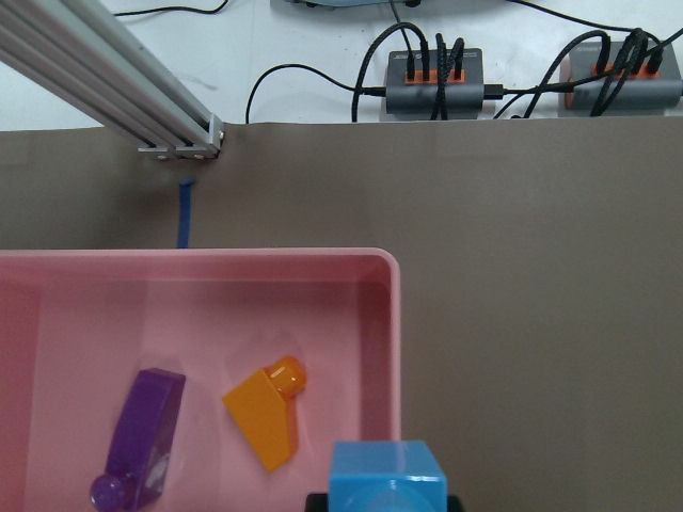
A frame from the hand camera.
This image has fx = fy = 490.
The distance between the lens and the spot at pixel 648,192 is 36.7 centimeters.
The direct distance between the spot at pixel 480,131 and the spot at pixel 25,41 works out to 30.7 centimeters.
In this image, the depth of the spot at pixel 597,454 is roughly 34.7 centimeters.
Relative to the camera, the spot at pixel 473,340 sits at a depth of 37.0 centimeters.
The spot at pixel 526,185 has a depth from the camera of 38.1 centimeters.
